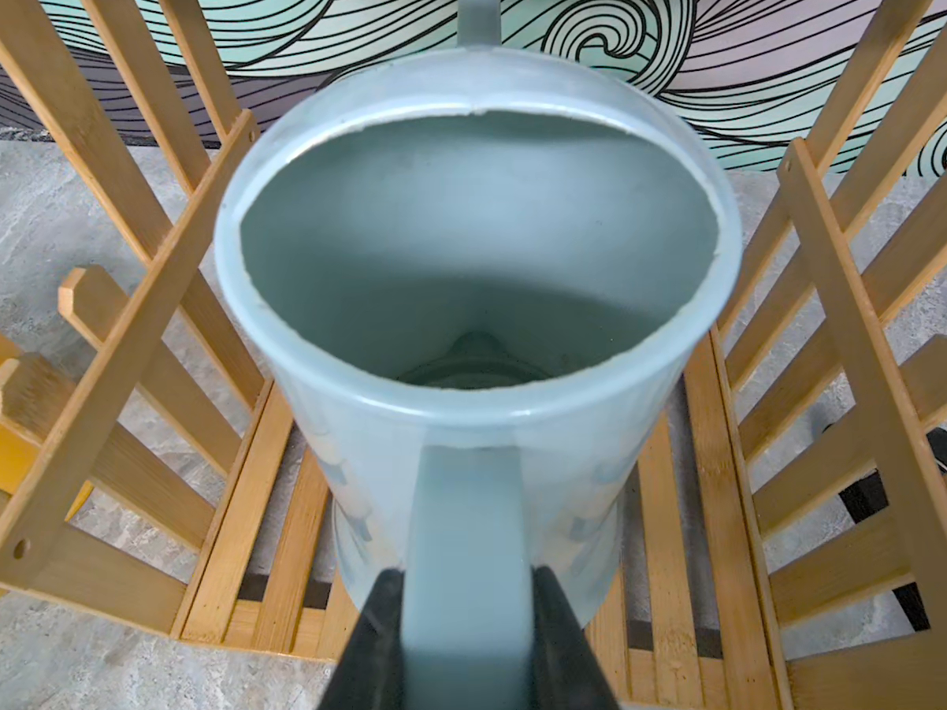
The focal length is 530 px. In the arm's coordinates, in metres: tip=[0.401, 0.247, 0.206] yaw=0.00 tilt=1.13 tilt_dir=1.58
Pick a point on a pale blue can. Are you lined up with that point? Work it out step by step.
Pale blue can: pixel (473, 414)
Spot straight below the gripper: (459, 594)
Offset right in the image ≈ 0.003 m
Offset up in the image ≈ 0.023 m
Image right, in the arm's axes = (cos(yaw), sin(yaw)) = (cos(0.00), sin(0.00)) = (1.000, 0.000)
Image up, in the arm's axes = (-sin(yaw), cos(yaw)) = (0.000, 1.000)
Move = offset right · image right + offset up · image up = 0.003 · (1.000, 0.000) + 0.023 · (0.000, 1.000) = (0.003, 0.023) m
New position = tip + move = (0.401, 0.247) + (0.003, 0.023) = (0.404, 0.270) m
Length of the move = √(0.003² + 0.023²) = 0.023 m
Lined up (within 0.02 m)? 0.023 ≥ 0.02, so no
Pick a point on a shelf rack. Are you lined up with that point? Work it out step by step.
Shelf rack: pixel (217, 585)
Spot straight below the gripper: (459, 594)
Offset right in the image ≈ -0.125 m
Offset up in the image ≈ 0.037 m
Image right, in the arm's axes = (cos(yaw), sin(yaw)) = (cos(0.00), sin(0.00)) = (1.000, 0.000)
Image up, in the arm's axes = (-sin(yaw), cos(yaw)) = (0.000, 1.000)
Move = offset right · image right + offset up · image up = -0.125 · (1.000, 0.000) + 0.037 · (0.000, 1.000) = (-0.125, 0.037) m
New position = tip + move = (0.401, 0.247) + (-0.125, 0.037) = (0.276, 0.284) m
Length of the move = √((-0.125)² + 0.037²) = 0.130 m
Lined up (within 0.02 m)? 0.130 ≥ 0.02, so no
